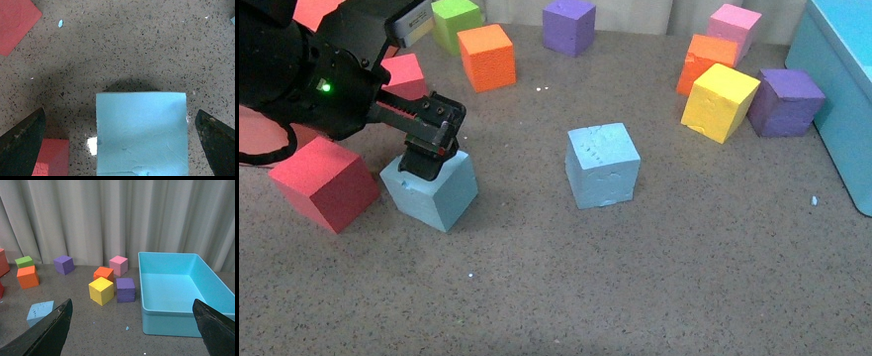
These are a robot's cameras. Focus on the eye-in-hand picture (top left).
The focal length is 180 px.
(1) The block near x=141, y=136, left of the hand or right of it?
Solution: It's right for the block near x=141, y=136.
